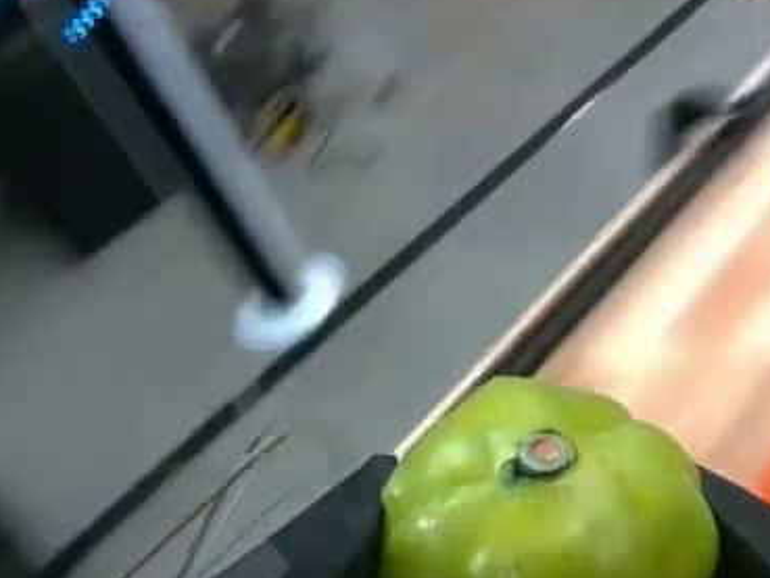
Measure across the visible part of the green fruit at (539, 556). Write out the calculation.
Real size ~ 4.0 cm
Endpoints: (382, 556), (718, 556)
Size in the image = 718 - 382 = 336 px
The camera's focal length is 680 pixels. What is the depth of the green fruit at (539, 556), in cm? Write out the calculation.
Distance from the camera = focal length * real size / size in the image = 680 * 4.0 / 336 = 8.1 cm
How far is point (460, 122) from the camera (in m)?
2.325
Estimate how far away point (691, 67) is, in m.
2.163
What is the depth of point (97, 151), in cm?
230.2
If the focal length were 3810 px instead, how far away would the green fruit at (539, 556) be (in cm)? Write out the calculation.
Distance from the camera = focal length * real size / size in the image = 3810 * 4.0 / 336 = 45.4 cm
